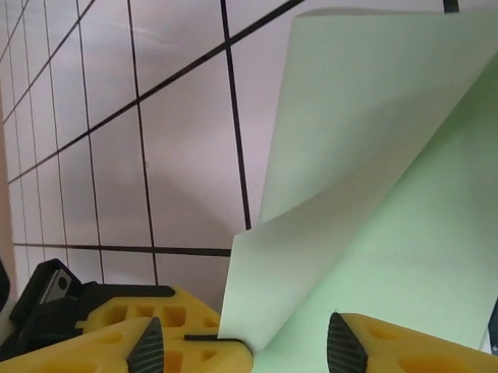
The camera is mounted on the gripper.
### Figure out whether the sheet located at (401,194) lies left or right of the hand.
Right, as far as I can tell.

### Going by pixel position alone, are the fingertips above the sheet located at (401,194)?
No.

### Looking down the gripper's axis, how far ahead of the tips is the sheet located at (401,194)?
That'd be 1.8in.

